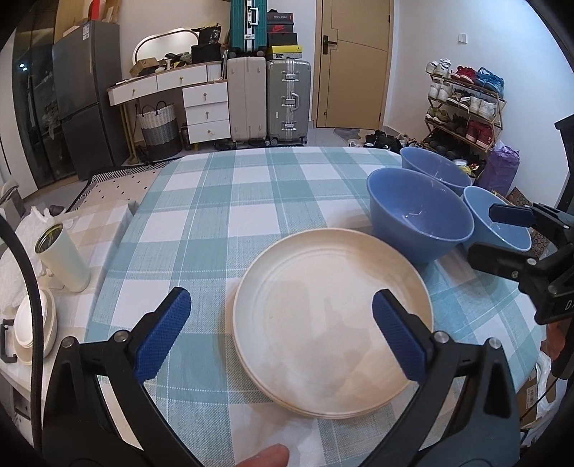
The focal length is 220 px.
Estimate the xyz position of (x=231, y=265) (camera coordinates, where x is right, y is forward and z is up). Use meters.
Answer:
(-0.061, 0.268, -0.051)

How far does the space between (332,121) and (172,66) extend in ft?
5.75

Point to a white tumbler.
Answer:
(65, 258)

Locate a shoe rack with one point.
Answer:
[462,103]

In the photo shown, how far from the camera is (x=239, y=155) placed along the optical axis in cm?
52.7

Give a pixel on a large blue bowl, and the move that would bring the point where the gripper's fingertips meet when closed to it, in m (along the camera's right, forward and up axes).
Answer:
(419, 216), offset (0.228, 0.178, 0.048)

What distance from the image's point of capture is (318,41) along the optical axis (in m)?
1.62

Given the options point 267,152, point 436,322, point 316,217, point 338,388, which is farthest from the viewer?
point 267,152

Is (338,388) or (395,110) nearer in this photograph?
(338,388)

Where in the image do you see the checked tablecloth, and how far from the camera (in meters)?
(234, 201), 0.374 meters

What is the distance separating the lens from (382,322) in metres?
0.08

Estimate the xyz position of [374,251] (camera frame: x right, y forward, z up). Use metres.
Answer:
(0.114, 0.248, -0.033)

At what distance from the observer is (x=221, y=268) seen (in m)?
0.26

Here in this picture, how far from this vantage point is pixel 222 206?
0.36 metres

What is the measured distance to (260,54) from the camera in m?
1.34

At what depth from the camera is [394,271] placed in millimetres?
233

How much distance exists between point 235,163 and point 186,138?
152.1 cm

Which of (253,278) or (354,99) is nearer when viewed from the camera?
(253,278)

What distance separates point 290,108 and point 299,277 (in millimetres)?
1690

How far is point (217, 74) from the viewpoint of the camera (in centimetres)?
134.1

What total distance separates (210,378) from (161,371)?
0.05 meters
